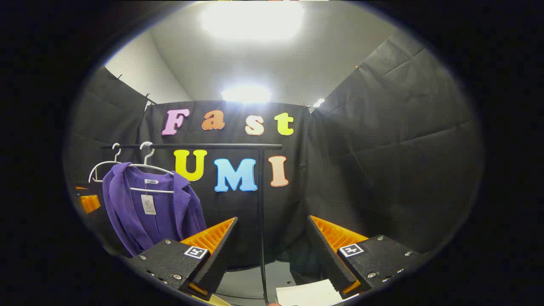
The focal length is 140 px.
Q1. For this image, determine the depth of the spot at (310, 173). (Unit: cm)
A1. around 113.8 cm

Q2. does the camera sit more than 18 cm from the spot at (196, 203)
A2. yes

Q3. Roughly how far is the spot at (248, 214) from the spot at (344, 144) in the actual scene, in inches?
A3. around 37.7 in

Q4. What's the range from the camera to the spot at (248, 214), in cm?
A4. around 104.5 cm

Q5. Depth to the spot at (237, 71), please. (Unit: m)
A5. around 2.363 m

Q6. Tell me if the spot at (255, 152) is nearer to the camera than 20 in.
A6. no

